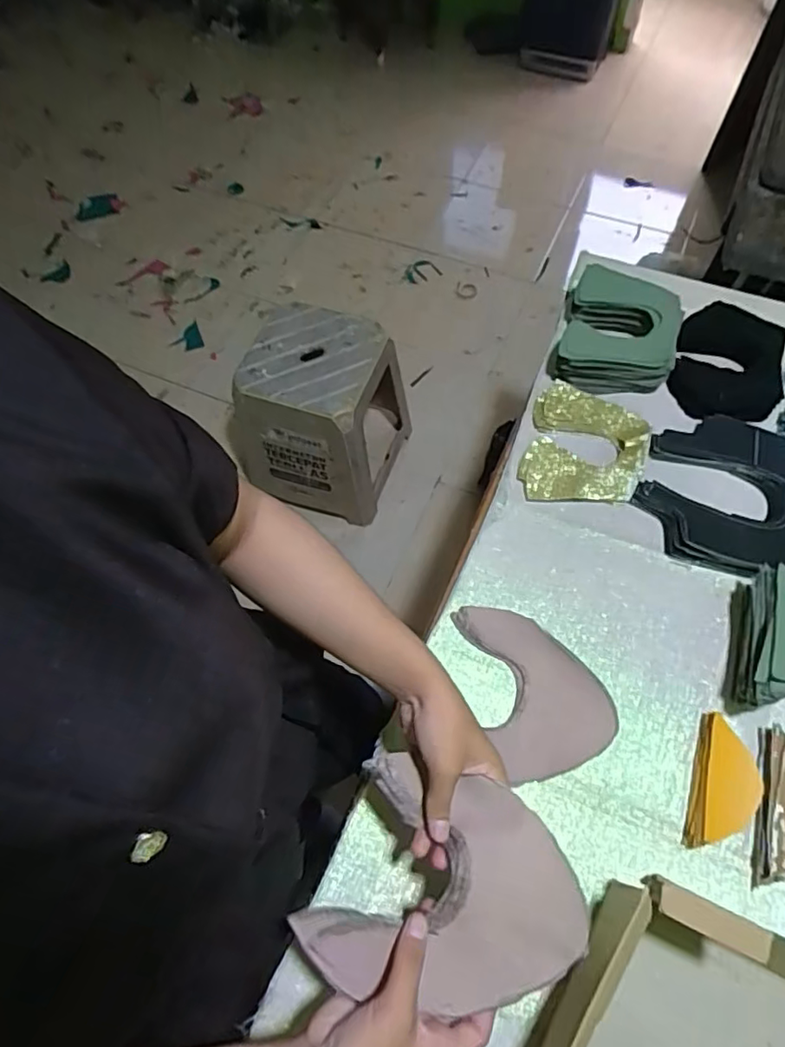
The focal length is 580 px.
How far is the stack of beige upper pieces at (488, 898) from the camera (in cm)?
40.2
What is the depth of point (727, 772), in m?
0.497
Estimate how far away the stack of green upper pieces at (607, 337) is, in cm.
73.5
